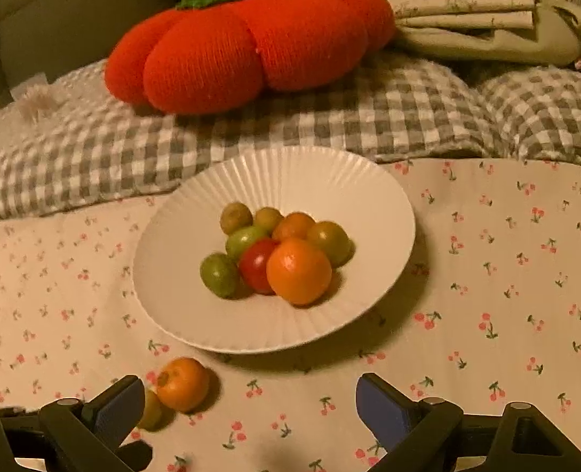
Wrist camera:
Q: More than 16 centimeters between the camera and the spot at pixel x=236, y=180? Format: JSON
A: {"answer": true}
